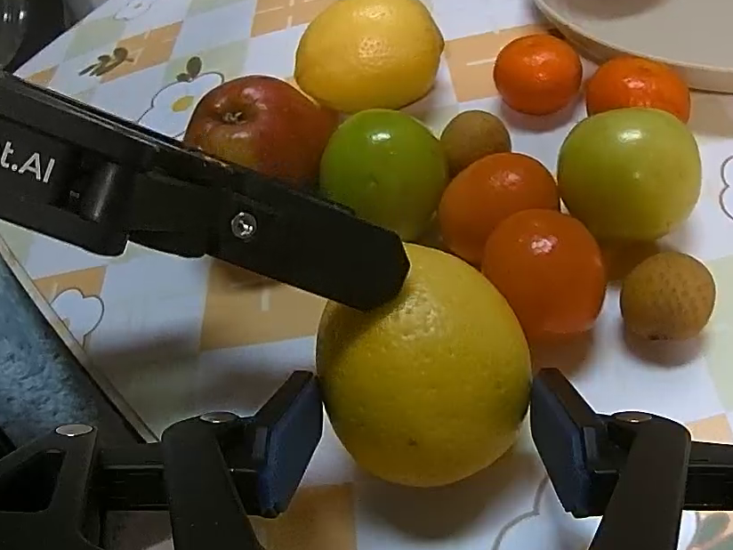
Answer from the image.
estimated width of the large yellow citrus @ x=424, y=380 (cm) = 4.6
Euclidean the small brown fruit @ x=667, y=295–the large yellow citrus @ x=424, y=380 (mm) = 86
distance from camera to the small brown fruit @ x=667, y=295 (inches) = 7.1
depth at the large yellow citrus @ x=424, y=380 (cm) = 12.8
